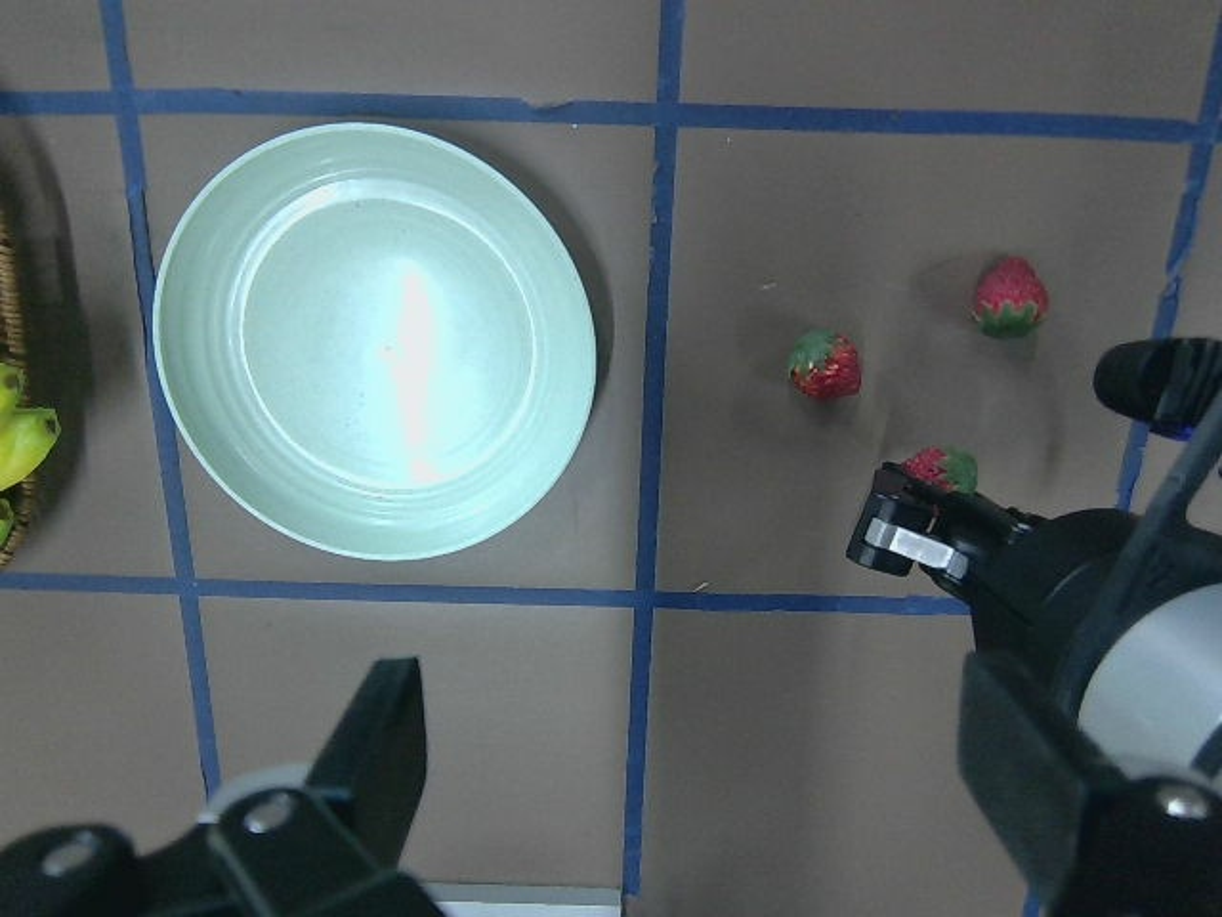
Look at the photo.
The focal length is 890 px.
### Distance between the plate @ (375, 333) and the strawberry @ (1012, 297) please
Give it in centimetres.
Roughly 28.9 cm in a straight line.

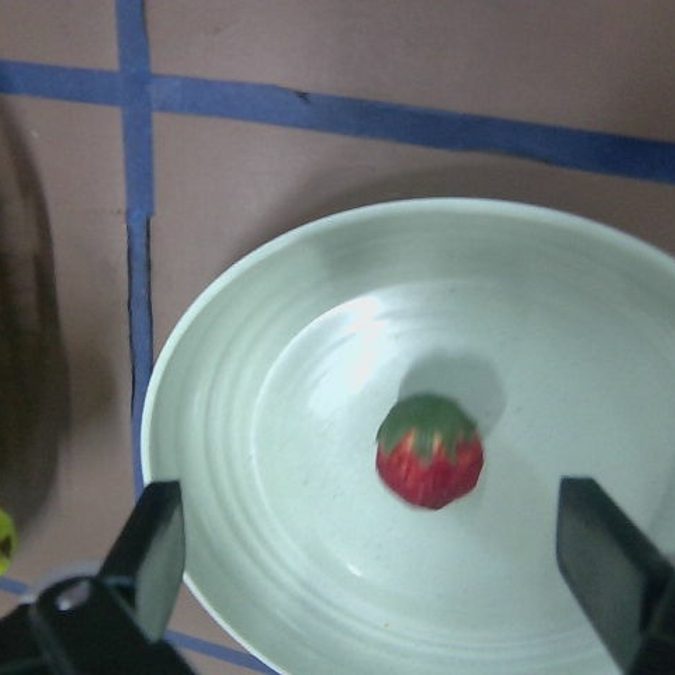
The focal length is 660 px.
### Distance between the strawberry @ (428, 439) and the plate @ (599, 362) please
Give it in centimetres.
Roughly 5.2 cm in a straight line.

